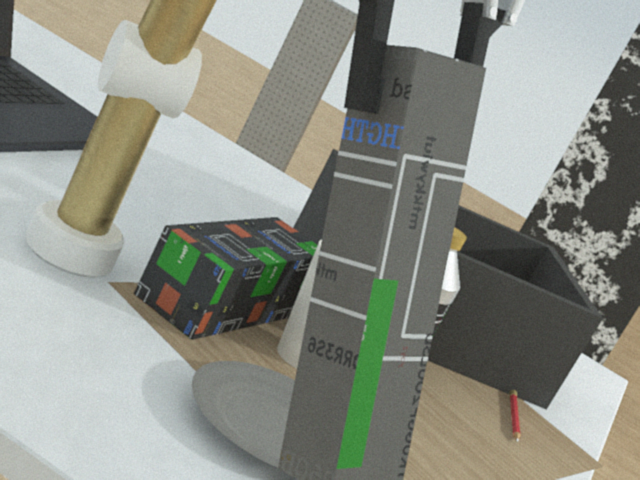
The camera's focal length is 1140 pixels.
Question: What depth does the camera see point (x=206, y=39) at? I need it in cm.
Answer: About 589.1 cm

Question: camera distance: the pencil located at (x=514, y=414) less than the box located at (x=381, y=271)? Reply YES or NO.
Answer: NO

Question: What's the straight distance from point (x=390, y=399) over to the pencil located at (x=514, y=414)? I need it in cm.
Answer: About 68.7 cm

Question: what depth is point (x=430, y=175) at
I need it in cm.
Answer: About 49.5 cm

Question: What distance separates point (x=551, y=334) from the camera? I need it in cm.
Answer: About 120.4 cm

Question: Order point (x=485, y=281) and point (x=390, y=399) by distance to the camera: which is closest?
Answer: Point (x=390, y=399)

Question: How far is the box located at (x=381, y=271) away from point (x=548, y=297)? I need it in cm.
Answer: About 73.4 cm

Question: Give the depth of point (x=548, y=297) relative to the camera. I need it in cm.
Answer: About 118.7 cm

